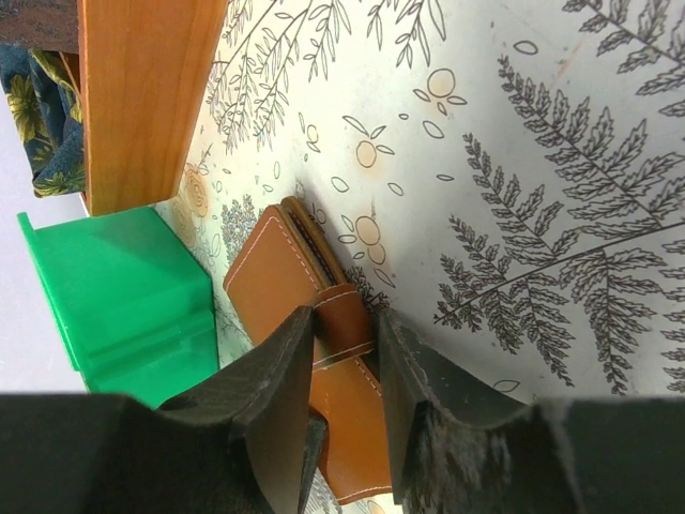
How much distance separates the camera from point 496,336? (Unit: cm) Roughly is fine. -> 12cm
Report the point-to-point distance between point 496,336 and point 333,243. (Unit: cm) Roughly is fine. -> 7cm
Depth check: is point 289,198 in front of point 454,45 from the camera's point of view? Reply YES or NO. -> NO
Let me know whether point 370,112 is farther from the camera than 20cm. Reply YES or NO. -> NO
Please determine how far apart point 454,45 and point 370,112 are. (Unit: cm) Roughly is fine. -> 3cm
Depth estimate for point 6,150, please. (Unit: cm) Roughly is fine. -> 55cm
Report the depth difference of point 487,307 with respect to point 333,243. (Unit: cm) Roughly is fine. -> -5cm
